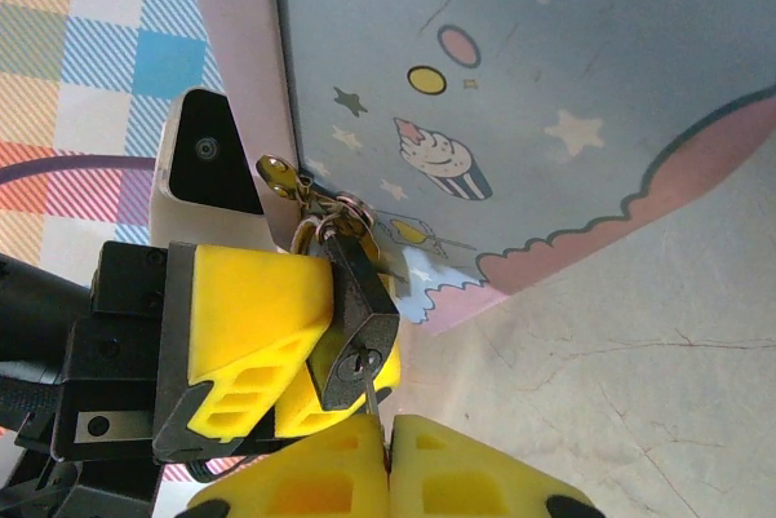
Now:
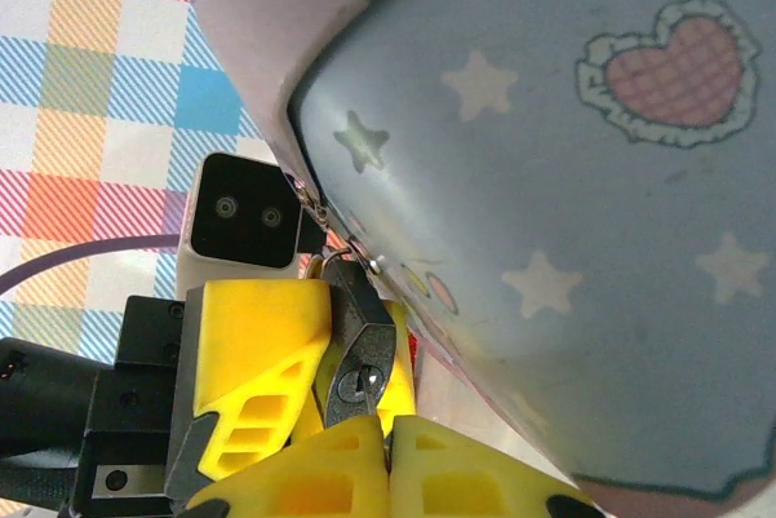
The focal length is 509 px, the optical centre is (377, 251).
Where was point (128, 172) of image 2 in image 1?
[83, 139]
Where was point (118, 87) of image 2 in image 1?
[71, 50]
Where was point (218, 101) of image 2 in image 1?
[179, 68]
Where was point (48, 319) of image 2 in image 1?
out of view
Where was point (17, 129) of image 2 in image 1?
out of view
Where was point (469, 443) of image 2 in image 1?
on the gripper
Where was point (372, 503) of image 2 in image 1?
on the gripper
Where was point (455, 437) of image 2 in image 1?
on the gripper
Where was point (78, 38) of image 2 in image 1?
out of view
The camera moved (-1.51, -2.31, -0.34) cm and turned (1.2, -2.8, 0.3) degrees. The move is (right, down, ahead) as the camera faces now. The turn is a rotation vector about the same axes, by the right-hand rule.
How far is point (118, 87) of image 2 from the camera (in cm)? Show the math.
Same point in image 1: (71, 50)
Lens distortion: small
Without the rotation = (71, 50) rotated by (-1.2, 2.8, -0.3) degrees = (105, 69)
Parallax in y = 69 − 87 = -18 px
Pixels from centre = 69 − 251 = -182 px
Depth = (focal length × move down − pixels from centre × move ahead) ÷ parallax = (509 × (-2.31) − (-182) × (-0.34)) ÷ (-18) = (-1175.79 − 61.88) ÷ (-18) = -1237.67 ÷ (-18) = 68.8 cm
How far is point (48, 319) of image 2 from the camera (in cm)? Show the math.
Same point in image 1: out of view, so can't triangulate
Depth ≈ 67.7 cm
